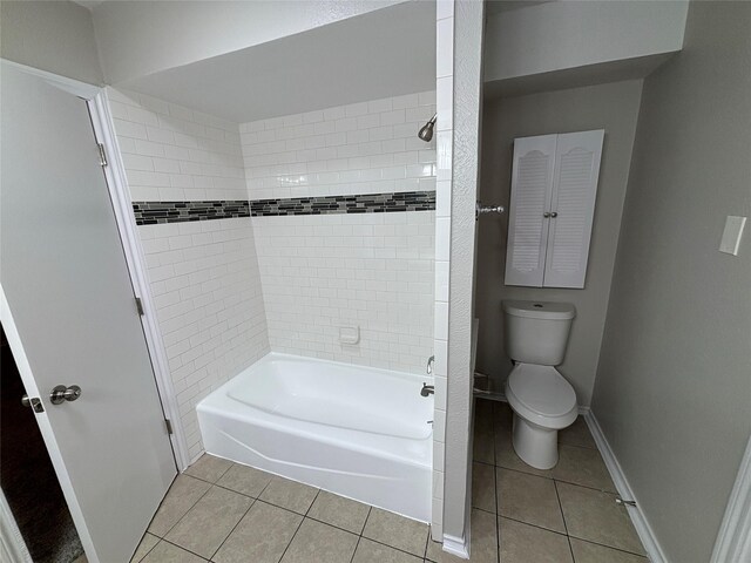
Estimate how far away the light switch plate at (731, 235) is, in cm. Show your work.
Edges: (737, 215), (727, 254)
Physical span ≈ 12.5 cm
Span in pixels = √((737 − 727)² + (254 − 215)²) = 40 px
Focal length ≈ 310 px
Depth = focal length × physical span ÷ span in pixels = 310 × 12.5 ÷ 40 = 96.9 cm
